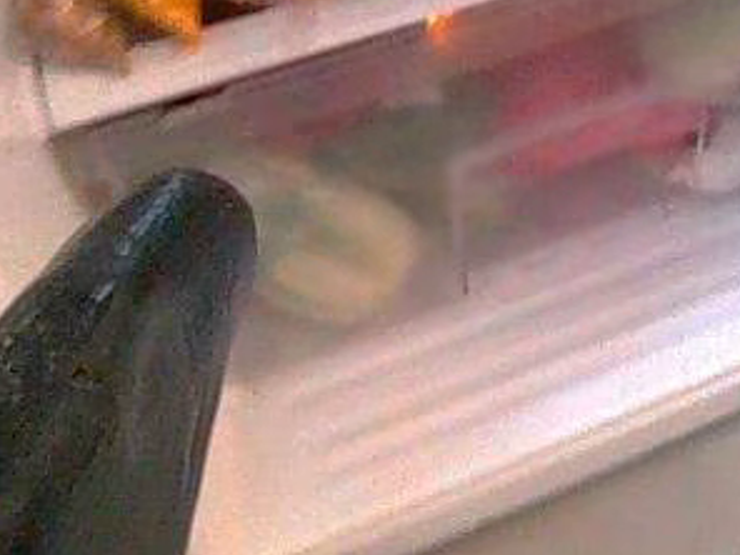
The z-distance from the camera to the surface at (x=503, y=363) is 66.6 cm.
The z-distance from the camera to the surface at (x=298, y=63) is 50.1 cm.
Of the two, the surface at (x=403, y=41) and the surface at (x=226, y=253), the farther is the surface at (x=403, y=41).
